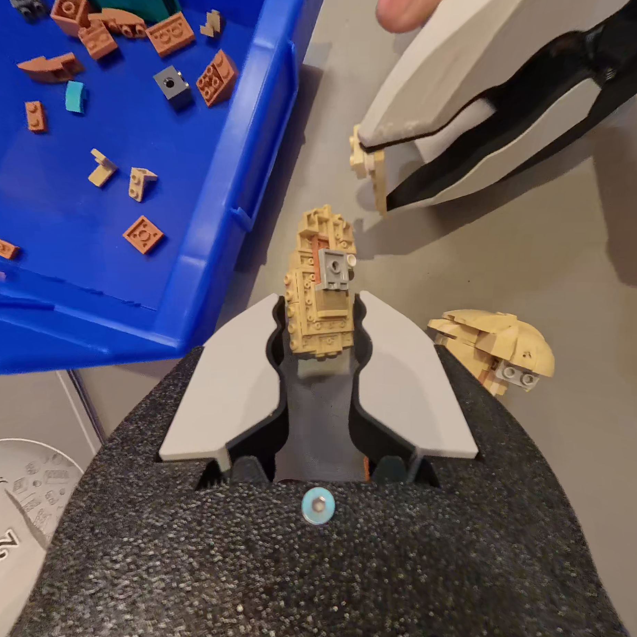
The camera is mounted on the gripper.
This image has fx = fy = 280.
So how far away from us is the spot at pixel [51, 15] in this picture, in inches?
6.2 in
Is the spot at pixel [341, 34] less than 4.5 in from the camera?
No
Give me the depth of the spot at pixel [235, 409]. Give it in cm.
7.2 cm
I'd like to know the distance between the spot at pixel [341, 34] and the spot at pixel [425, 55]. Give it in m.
0.142 m
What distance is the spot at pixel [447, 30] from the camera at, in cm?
7.2 cm
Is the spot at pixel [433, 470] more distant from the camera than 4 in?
No
